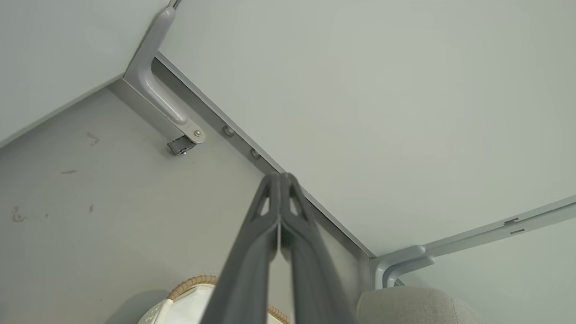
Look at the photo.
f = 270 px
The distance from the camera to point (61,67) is 319 mm.
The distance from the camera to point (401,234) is 848 mm.
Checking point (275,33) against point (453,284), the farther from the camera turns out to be point (453,284).
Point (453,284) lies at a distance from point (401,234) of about 333 mm.
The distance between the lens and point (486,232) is 786 mm.
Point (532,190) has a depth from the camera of 672 mm.
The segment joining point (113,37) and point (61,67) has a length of 88 mm.
